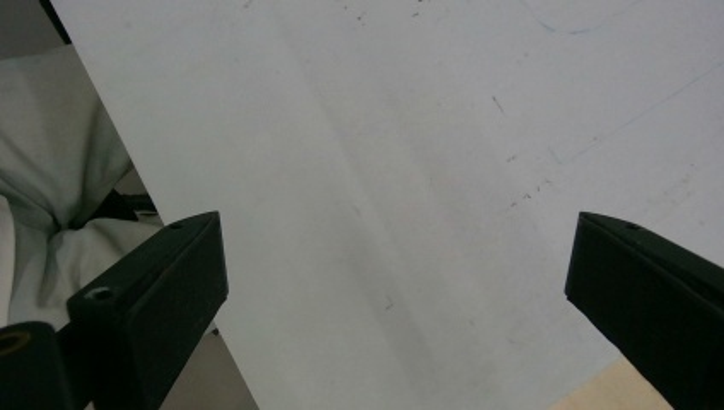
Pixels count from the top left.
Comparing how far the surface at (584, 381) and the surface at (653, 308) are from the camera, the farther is the surface at (584, 381).
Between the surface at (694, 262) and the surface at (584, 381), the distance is 20.6 cm.
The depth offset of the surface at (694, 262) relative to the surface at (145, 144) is -18.2 cm.
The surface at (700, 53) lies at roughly 27.0 cm from the camera.
